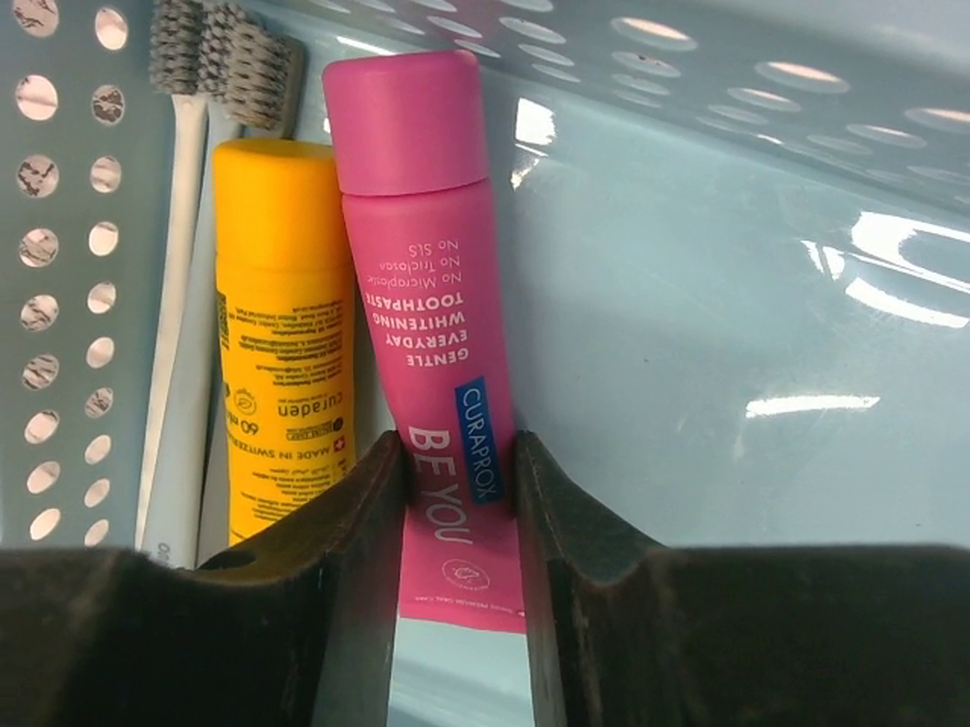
Question: If a marble started at the yellow toothpaste and rolled straight toward the right edge of the photo, would it cross the photo's centre line?
[a] yes [b] no
Answer: [a] yes

Question: Treated as a south-up map, would the magenta-pink toothpaste tube lie to the south of the yellow toothpaste?
[a] yes [b] no
Answer: [a] yes

